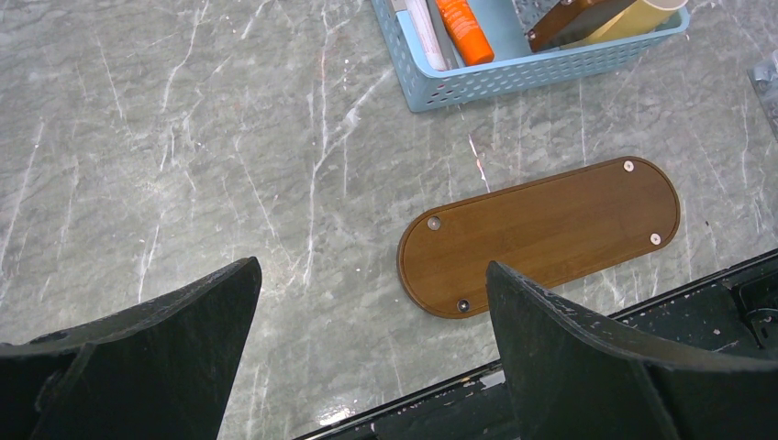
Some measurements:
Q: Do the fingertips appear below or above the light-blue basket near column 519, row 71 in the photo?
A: Below
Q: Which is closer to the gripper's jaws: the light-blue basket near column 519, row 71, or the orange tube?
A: The light-blue basket
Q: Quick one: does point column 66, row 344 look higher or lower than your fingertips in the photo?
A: Lower
